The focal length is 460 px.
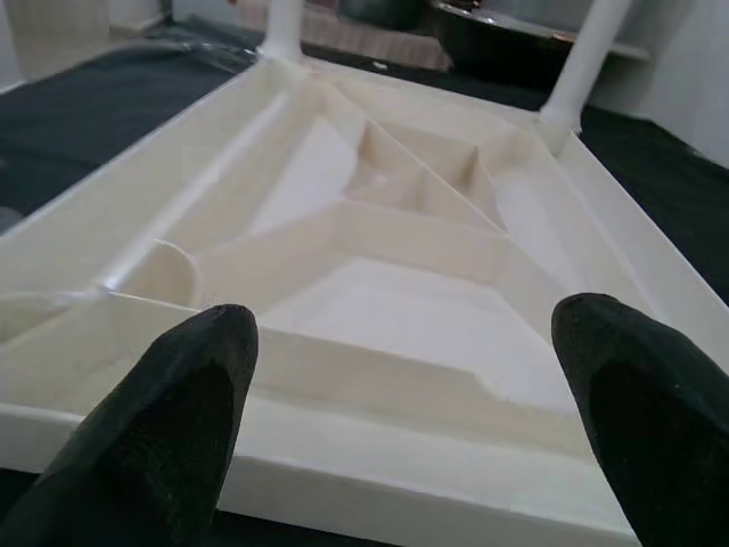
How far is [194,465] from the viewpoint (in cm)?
7.0

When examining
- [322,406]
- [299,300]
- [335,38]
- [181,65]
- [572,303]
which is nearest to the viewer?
[572,303]

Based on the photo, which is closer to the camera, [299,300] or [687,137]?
[299,300]

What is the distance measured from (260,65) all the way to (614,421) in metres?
0.424

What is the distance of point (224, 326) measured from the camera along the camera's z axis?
0.085 metres

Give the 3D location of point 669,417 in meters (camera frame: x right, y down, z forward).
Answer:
(0.044, 0.021, 0.066)

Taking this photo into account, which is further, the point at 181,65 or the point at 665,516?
the point at 181,65

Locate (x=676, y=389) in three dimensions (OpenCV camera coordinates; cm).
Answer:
(4.3, 1.6, 6.3)

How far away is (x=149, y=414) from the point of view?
0.062m

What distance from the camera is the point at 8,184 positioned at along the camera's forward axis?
0.849ft

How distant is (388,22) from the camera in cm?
95.0

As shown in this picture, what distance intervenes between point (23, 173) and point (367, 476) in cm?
28.0

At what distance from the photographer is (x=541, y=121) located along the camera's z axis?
0.423 m

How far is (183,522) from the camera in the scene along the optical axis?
0.068 meters

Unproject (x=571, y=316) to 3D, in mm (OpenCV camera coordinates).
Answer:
(42, 10, 94)

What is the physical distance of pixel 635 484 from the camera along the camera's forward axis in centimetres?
7.4

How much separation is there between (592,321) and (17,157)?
33.9cm

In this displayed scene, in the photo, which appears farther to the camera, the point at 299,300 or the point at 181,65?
the point at 181,65

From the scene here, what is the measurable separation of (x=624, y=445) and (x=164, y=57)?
0.565 metres

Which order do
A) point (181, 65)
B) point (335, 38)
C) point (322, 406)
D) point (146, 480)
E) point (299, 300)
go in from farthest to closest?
point (335, 38) > point (181, 65) > point (299, 300) > point (322, 406) > point (146, 480)

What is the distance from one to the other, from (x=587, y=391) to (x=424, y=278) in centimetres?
16.2

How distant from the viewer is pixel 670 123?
67.6 centimetres
